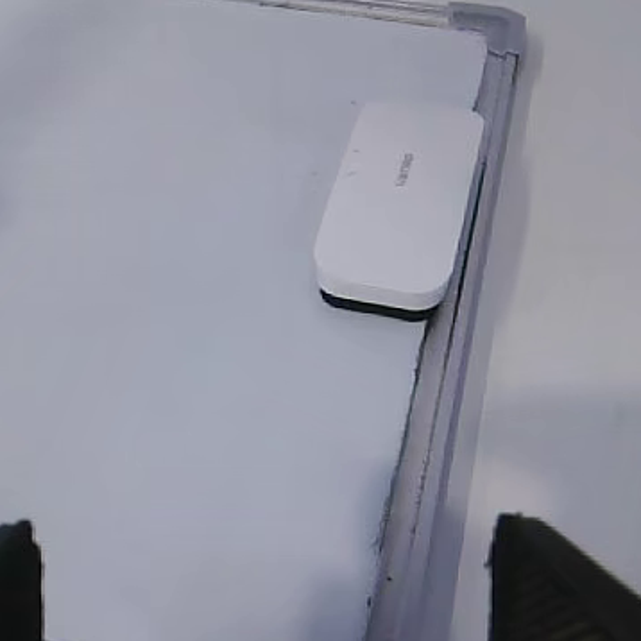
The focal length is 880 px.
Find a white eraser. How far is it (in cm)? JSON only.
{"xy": [385, 247], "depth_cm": 38.8}
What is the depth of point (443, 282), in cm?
37.7
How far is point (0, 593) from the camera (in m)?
0.101
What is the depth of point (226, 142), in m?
0.484
